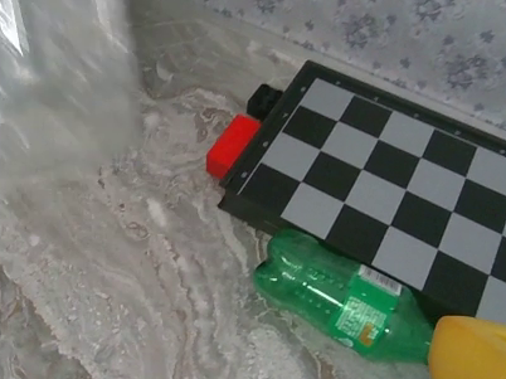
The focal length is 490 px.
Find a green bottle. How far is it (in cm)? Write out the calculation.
Pixel: (349, 300)
Endpoints: (330, 335), (366, 267)
Size in the image = √((366 − 330)² + (335 − 267)²) = 77 px
Real size ≈ 5.6 cm
Distance from the camera = focal length × real size ÷ size in the image = 490 × 5.6 ÷ 77 = 35.6 cm
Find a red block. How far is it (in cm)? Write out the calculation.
Pixel: (242, 127)
Endpoints: (209, 173), (249, 118)
Size in the image = √((249 − 209)² + (173 − 118)²) = 68 px
Real size ≈ 6.6 cm
Distance from the camera = focal length × real size ÷ size in the image = 490 × 6.6 ÷ 68 = 47.6 cm
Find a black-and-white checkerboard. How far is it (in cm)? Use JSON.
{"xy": [455, 212], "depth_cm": 40.5}
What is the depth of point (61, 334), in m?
0.398
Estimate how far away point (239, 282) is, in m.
0.419
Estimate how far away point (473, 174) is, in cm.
42.6
